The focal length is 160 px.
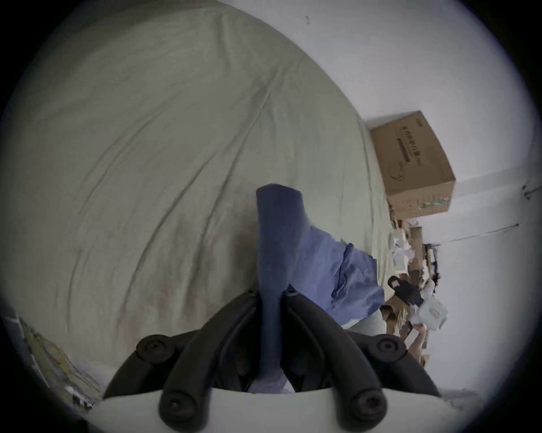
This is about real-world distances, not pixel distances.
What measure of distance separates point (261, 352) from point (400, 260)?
1.08m

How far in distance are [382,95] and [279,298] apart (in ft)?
4.20

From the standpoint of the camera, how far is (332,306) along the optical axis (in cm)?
26.2

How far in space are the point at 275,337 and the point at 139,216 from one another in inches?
5.55

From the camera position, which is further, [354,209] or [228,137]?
[354,209]

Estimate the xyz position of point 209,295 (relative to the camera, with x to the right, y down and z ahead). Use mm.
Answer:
(-60, 77, 139)

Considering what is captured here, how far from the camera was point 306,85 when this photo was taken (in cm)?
38.4

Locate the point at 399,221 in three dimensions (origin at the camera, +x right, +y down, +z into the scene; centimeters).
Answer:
(112.7, 4.0, 111.8)

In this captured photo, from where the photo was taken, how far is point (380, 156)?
0.90 meters

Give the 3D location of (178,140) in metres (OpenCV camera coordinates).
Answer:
(-0.098, -0.081, 0.139)

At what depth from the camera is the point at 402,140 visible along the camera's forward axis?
0.78 meters

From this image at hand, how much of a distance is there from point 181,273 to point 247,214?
0.10 meters

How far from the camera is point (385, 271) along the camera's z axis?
22.53 inches

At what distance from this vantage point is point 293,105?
0.30 m

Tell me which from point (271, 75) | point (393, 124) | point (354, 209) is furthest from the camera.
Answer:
point (393, 124)

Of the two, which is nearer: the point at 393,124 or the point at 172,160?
the point at 172,160

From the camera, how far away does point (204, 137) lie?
0.522 ft

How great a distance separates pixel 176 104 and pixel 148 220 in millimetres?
139

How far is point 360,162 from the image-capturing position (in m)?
0.53

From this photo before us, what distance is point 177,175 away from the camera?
0.14 metres

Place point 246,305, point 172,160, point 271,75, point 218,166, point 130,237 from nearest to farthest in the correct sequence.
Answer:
point 246,305, point 130,237, point 172,160, point 218,166, point 271,75

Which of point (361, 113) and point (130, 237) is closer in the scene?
point (130, 237)

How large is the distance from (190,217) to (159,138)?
9.0 centimetres
